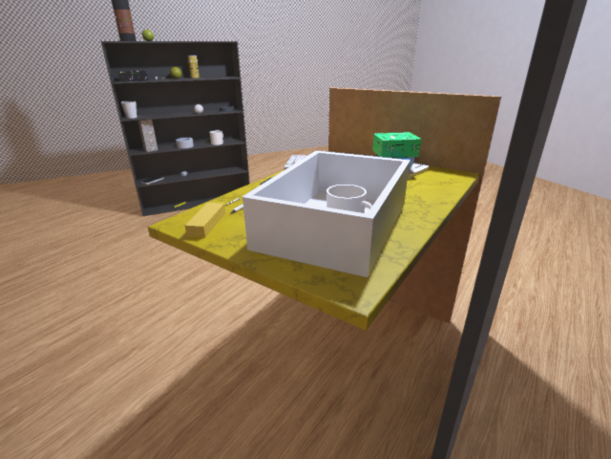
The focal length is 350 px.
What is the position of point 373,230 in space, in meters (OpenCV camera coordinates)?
(0.120, 0.003, 0.623)

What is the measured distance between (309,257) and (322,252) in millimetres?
31

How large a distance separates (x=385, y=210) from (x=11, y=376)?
1.428m

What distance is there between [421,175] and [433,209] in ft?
0.940

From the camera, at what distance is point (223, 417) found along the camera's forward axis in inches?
43.36

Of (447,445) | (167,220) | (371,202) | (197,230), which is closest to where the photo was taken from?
(447,445)

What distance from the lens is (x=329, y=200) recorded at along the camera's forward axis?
2.547 feet

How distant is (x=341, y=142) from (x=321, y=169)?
479mm

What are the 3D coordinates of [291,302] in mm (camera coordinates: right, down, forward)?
(-63, 330, 1598)

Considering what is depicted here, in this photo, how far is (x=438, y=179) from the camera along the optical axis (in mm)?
1138

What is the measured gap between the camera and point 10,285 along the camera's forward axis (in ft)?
5.706

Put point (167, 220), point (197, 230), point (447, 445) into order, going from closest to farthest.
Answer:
point (447, 445)
point (197, 230)
point (167, 220)

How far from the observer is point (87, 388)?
1200 millimetres

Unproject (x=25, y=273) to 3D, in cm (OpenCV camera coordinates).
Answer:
(-144.8, 22.9, 182.8)

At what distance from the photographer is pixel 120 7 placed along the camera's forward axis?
6.410 feet

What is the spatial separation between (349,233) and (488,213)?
7.085ft

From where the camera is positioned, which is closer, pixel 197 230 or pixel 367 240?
pixel 367 240

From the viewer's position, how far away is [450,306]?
1.436 m

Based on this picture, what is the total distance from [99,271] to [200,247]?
138.8 cm

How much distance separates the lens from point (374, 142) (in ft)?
3.881

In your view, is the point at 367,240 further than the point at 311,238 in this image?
No

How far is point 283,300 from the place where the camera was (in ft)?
5.286

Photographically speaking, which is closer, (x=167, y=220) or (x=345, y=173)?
(x=167, y=220)
